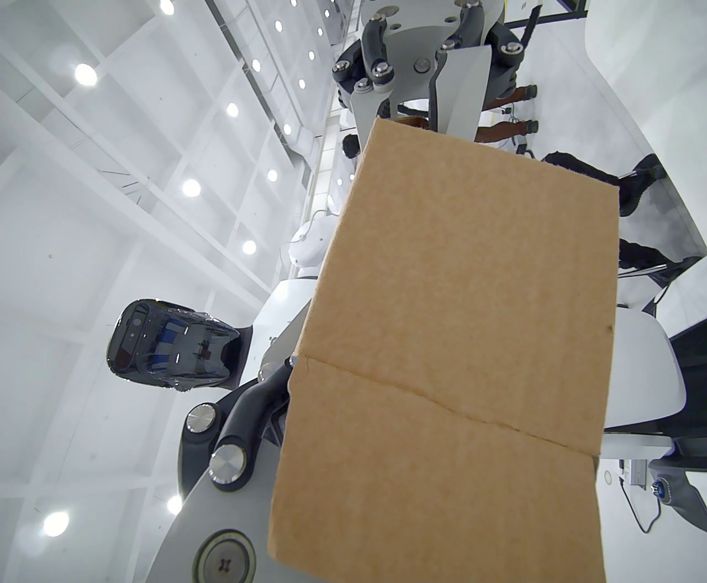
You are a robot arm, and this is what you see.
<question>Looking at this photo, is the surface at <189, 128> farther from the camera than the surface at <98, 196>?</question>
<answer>yes</answer>
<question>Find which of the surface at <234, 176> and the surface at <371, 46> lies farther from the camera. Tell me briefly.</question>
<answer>The surface at <234, 176> is further away.</answer>
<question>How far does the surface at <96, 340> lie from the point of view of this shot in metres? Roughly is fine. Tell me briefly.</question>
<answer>It's 3.7 m away.</answer>
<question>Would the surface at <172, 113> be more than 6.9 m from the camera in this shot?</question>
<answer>no</answer>
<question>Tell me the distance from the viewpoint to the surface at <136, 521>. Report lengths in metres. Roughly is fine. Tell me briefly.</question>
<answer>Close to 3.8 m.</answer>
